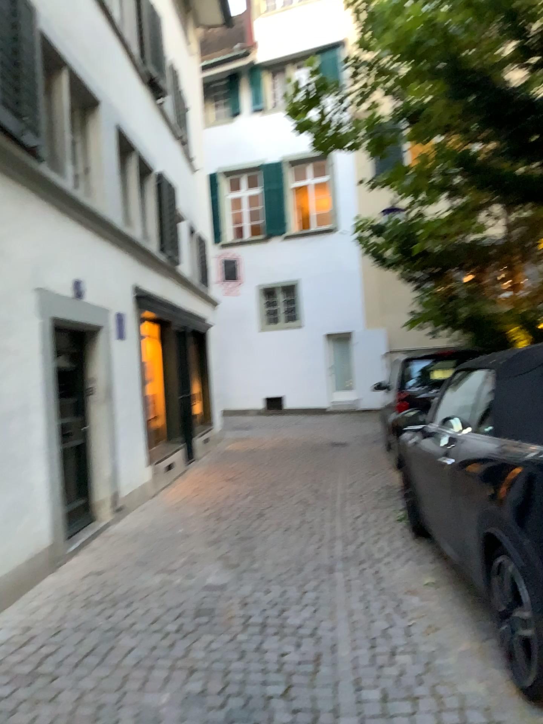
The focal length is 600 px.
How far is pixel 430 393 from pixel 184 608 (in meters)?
2.16

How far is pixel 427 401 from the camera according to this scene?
4.27 meters

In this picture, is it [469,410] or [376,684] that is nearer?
[376,684]

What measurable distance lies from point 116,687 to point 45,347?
103 inches

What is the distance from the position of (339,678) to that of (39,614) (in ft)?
6.23

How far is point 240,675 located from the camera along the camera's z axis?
2756 millimetres

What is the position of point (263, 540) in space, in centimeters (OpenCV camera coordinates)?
(-6, 153, 496)

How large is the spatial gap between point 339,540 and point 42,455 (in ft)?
7.78

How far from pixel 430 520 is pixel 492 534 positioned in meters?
1.54

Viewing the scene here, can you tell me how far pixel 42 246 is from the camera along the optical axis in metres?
4.57

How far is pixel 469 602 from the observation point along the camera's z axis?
3369 millimetres

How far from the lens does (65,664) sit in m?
2.88

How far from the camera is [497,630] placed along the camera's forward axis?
267 centimetres

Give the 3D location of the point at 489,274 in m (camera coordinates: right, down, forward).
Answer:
(1.38, -0.50, 3.81)

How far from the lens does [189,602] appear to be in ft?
12.0

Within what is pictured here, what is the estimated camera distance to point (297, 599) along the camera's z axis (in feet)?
12.0

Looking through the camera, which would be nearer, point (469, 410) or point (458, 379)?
point (469, 410)

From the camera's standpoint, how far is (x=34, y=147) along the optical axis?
166 inches

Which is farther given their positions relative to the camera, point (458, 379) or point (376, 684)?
point (458, 379)

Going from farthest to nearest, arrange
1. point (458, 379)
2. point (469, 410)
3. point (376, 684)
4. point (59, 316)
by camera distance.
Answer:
point (59, 316), point (458, 379), point (469, 410), point (376, 684)

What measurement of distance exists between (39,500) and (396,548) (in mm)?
2611

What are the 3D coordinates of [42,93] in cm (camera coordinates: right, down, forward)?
(-171, -196, 452)

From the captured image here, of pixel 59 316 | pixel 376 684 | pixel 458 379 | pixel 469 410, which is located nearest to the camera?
pixel 376 684
